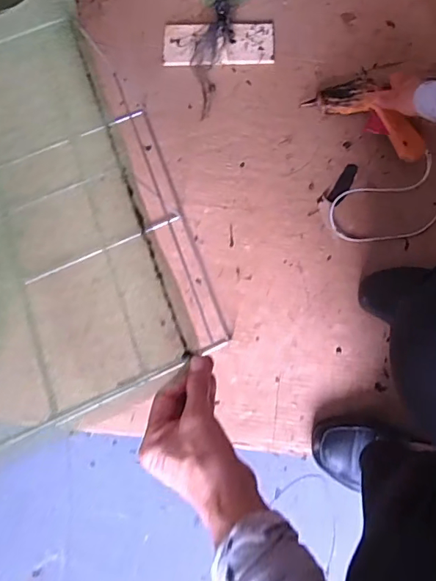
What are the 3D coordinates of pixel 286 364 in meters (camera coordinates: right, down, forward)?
(0.108, 0.091, 0.712)

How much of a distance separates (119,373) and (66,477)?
0.146 metres

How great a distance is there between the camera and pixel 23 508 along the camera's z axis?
0.761 metres

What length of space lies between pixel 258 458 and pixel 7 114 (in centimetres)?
54.9

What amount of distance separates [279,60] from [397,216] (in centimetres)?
34.4

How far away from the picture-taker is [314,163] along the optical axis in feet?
2.343

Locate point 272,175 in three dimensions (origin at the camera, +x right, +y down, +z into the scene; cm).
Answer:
(9.2, -19.6, 72.6)

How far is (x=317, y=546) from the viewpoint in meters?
0.682

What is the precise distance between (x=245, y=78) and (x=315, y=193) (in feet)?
0.791

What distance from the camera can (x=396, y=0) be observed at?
686 millimetres

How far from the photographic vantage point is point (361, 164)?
699 millimetres

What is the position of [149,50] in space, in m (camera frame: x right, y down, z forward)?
(-0.129, -0.441, 0.769)

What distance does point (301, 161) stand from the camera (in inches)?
28.26

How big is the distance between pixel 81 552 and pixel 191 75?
27.23 inches

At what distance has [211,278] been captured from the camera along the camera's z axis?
0.735 meters

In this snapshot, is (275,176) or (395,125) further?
(275,176)

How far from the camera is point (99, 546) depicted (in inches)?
29.65

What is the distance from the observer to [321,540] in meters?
0.684

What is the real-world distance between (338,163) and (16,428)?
0.530m
